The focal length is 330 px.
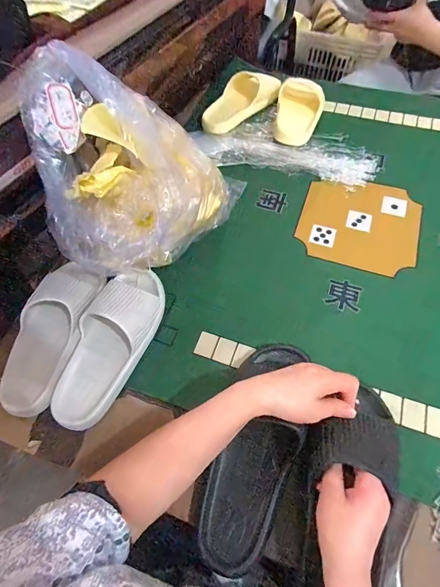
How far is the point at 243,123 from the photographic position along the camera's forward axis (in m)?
0.793

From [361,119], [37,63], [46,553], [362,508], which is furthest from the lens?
[361,119]

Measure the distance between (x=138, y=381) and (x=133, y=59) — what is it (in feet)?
1.728

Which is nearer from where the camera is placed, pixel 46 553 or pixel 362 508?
pixel 46 553

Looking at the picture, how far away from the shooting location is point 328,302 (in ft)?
1.811

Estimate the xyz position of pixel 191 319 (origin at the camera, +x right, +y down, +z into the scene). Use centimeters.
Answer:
(-4.8, 4.4, 54.7)

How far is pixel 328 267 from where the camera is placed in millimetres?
590

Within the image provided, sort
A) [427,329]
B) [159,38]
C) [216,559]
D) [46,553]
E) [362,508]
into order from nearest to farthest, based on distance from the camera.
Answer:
[46,553] → [362,508] → [216,559] → [427,329] → [159,38]

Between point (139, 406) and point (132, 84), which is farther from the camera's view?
point (132, 84)

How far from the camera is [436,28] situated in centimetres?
88.9

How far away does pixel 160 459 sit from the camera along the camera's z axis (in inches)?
14.45

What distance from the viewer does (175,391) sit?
0.497 meters

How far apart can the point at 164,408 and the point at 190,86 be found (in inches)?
26.54

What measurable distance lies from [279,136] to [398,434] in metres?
0.623

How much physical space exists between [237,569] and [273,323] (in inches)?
12.59

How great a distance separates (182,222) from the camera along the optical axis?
460 millimetres

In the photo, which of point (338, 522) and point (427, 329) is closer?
point (338, 522)

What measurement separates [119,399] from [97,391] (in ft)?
0.118

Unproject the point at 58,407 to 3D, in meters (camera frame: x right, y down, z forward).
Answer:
(-0.226, 0.160, 0.457)

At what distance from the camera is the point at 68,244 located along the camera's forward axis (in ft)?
1.464

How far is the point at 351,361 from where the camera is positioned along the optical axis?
504 millimetres

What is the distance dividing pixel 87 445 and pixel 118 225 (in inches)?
12.16

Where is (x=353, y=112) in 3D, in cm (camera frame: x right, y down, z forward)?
(32.7, -44.4, 81.8)
